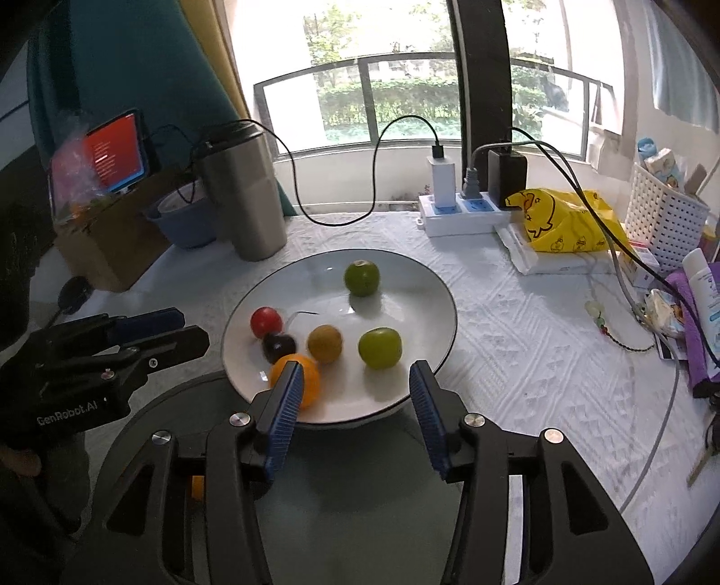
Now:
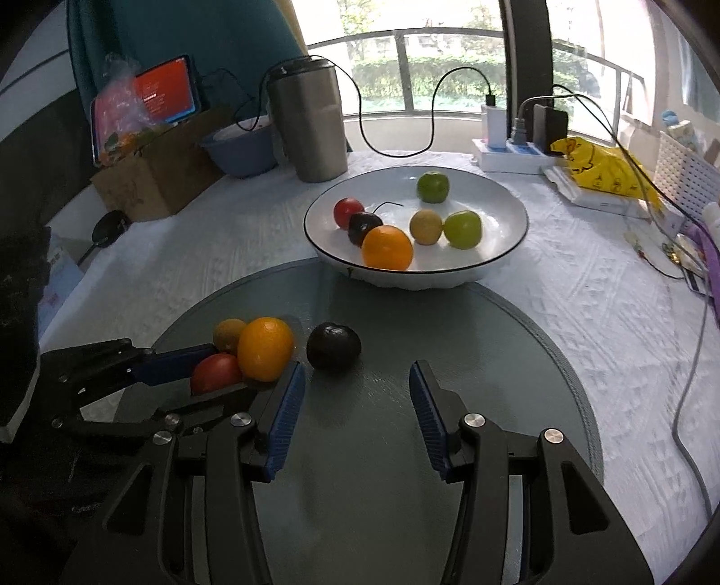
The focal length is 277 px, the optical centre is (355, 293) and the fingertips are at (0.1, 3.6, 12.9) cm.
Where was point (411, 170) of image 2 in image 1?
[340, 257]
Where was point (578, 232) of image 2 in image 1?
[528, 314]
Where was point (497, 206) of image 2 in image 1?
[427, 304]
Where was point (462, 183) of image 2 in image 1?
[393, 273]
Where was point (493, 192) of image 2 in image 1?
[424, 286]
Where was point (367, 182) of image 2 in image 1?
[294, 276]
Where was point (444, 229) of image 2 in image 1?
[359, 351]
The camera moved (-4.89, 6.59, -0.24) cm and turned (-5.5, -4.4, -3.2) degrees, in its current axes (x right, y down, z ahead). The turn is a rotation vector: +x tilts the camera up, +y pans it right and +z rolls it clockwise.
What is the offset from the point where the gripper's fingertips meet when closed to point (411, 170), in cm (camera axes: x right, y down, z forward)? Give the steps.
Same point in image 1: (340, 257)
Lens distortion: too large to triangulate
Estimated depth ~ 26.5 cm
Right of the camera ~ 5.7 cm
Down from the camera ~ -12.8 cm
From the fingertips = (right, down, depth) - fingertips = (5.7, -12.8, 26.5) - (0.1, 3.6, 12.9) = (5.6, -16.4, 13.6) cm
Would the fingertips close on that exact spot? no
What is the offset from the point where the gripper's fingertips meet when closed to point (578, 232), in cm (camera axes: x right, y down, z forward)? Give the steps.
Same point in image 1: (528, 314)
Lens distortion: too large to triangulate
Estimated depth ~ 19.5 cm
Right of the camera ~ 21.1 cm
Down from the camera ~ -5.8 cm
From the fingertips = (right, down, depth) - fingertips = (21.1, -5.8, 19.5) - (0.1, 3.6, 12.9) = (21.0, -9.4, 6.6) cm
Would the fingertips close on that exact spot? no
